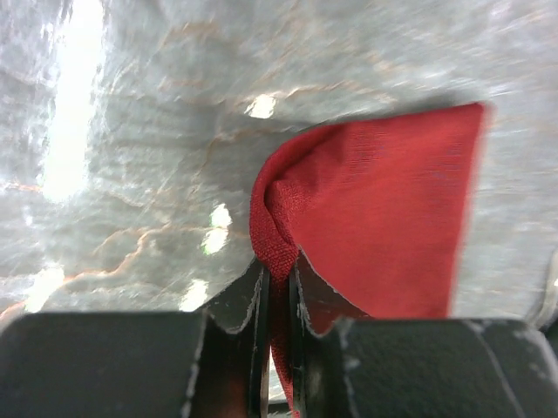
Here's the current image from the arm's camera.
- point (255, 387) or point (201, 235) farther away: Point (201, 235).
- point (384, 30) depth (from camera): 0.194 meters.
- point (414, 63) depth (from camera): 0.209 meters.
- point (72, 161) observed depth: 0.177 meters.
